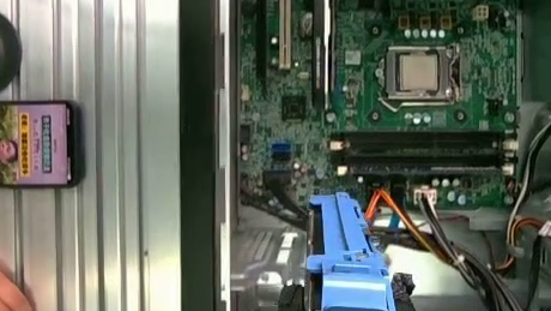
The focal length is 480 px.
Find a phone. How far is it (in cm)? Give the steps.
Location: (2, 144)
Edge pixels: (8, 102), (8, 186)
Span in the image = 186 − 102 = 84 px
Actual span ≈ 7.7 cm
Distance = focal length × actual span / span in the image = 480 × 7.7 / 84 = 44.0 cm
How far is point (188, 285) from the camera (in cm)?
26.4
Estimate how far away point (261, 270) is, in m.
0.30
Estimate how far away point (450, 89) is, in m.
0.41
